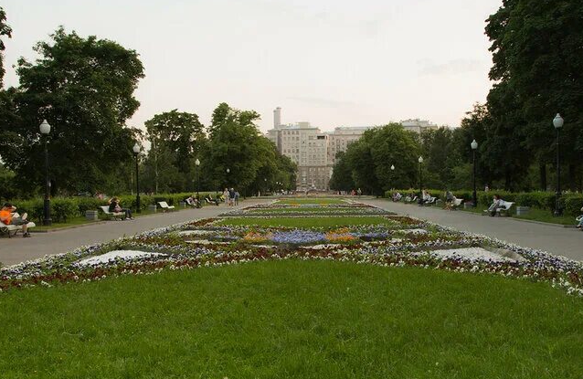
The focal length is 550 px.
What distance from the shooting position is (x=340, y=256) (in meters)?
10.0

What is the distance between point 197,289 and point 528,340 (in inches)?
156

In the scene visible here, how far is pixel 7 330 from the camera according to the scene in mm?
5372

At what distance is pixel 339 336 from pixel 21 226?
52.7 feet

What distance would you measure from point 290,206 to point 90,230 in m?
18.7

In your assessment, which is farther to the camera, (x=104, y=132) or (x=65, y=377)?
(x=104, y=132)

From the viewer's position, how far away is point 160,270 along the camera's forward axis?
8655 millimetres

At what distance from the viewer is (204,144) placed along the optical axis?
73.1 metres

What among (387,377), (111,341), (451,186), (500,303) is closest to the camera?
(387,377)

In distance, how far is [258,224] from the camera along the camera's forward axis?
19.9 metres

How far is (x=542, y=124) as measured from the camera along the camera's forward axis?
27100 millimetres

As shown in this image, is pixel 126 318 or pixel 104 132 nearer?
pixel 126 318

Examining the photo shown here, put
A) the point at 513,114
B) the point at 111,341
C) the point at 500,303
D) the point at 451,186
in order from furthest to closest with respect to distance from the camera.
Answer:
the point at 451,186, the point at 513,114, the point at 500,303, the point at 111,341

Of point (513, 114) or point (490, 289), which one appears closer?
point (490, 289)

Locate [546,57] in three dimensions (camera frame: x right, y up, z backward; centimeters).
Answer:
(1219, 630, -2608)

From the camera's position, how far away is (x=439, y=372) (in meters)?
4.16

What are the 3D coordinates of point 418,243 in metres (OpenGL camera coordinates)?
(2.92, -1.25, -12.52)

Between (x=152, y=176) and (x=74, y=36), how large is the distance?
32067mm

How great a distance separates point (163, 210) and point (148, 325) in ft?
103

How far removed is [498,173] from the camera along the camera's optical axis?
45.3 metres

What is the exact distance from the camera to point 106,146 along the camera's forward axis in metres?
34.8

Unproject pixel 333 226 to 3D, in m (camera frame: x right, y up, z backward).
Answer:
(1.36, -1.23, -17.73)

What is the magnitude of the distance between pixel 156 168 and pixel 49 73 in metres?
31.4
